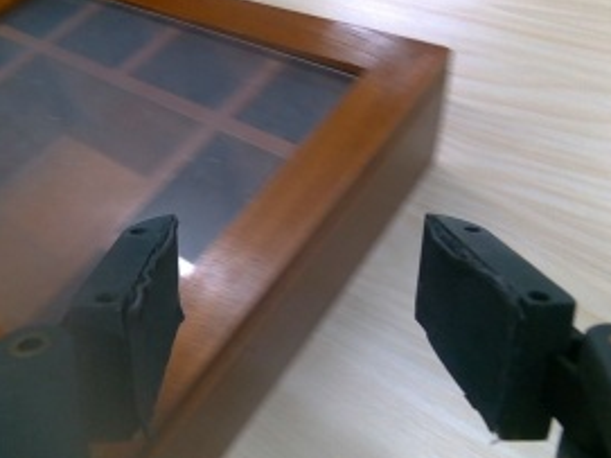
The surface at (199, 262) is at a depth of 15.2 centimeters.
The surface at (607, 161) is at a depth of 23.2 centimeters.
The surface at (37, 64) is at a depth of 23.5 centimeters.
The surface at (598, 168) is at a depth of 23.0 centimeters.
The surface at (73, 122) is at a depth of 20.6 centimeters.
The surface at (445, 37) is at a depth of 29.4 centimeters.
